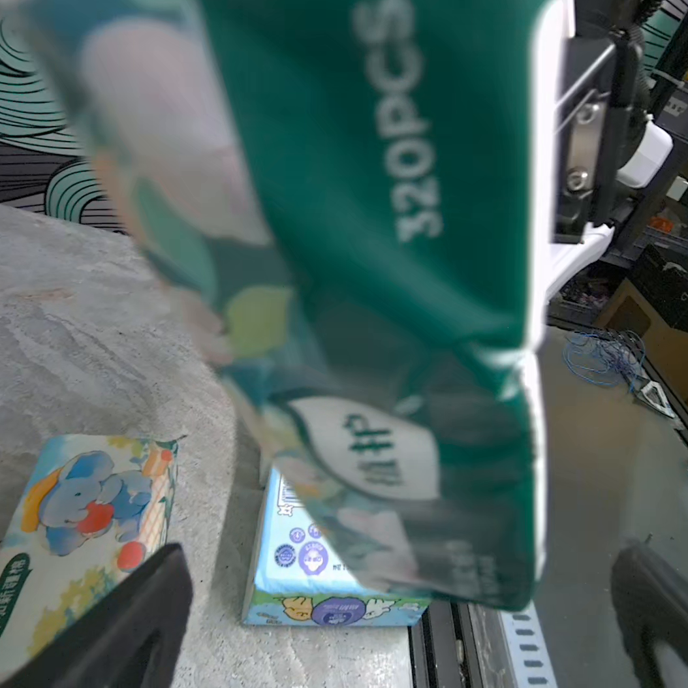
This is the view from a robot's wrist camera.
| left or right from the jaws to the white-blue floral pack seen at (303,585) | left |
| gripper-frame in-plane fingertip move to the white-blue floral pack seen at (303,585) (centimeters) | left by 6.9 / down by 21.7 |
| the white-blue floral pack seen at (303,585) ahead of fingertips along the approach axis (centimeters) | 13.0 |
